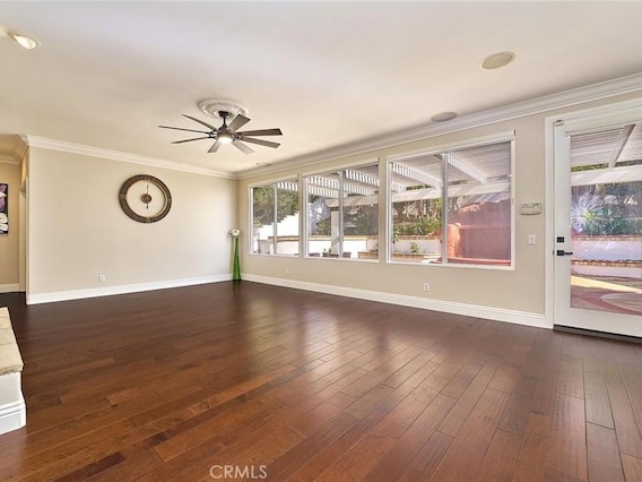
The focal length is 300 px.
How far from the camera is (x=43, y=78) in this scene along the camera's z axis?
3.02 metres

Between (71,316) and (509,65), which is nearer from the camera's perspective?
(509,65)

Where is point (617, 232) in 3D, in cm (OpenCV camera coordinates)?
(320, -9, 340)

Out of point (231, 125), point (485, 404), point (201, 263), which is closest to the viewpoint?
point (485, 404)

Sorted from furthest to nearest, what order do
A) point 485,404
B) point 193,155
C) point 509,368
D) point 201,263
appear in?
point 201,263
point 193,155
point 509,368
point 485,404

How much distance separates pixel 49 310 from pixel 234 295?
9.06 ft

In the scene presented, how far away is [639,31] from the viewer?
2543mm

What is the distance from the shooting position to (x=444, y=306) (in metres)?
4.54

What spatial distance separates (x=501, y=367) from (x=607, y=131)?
115 inches

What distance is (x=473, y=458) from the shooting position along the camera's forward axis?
158cm

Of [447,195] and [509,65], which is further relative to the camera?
[447,195]

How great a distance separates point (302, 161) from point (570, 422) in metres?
5.62

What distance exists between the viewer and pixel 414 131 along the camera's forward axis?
4.74m

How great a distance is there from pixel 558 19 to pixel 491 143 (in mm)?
1923

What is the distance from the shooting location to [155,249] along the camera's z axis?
6.41 m

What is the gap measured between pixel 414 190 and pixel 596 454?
386 cm

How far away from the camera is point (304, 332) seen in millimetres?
3592

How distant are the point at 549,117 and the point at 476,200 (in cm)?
124

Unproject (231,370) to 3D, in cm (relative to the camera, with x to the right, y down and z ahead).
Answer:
(-76, 109, 255)

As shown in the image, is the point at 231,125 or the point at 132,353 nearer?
the point at 132,353

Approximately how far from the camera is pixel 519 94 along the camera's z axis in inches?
142

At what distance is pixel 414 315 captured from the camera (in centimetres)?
437

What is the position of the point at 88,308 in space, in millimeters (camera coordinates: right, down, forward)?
(-3633, 1047, 4645)
